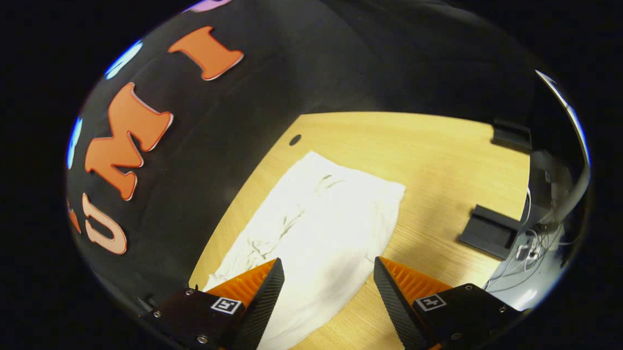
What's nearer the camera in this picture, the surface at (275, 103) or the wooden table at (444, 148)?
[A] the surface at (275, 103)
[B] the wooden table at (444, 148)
[B]

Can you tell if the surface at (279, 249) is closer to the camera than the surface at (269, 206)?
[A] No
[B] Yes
[B]

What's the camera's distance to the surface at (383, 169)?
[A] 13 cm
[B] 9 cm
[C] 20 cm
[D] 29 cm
[D]

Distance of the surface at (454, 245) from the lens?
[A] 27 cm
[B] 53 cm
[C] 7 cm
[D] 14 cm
[D]

